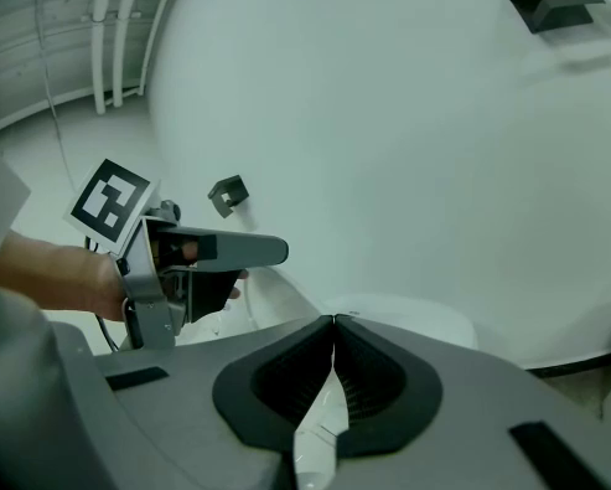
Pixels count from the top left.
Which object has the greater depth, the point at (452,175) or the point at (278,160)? the point at (278,160)
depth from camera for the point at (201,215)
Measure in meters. approx. 1.286 m
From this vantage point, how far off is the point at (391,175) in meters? approx. 0.380 m
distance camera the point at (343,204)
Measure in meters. approx. 0.503 m
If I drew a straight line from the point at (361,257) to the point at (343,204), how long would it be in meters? approx. 0.177 m
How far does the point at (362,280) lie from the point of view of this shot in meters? approx. 0.604 m
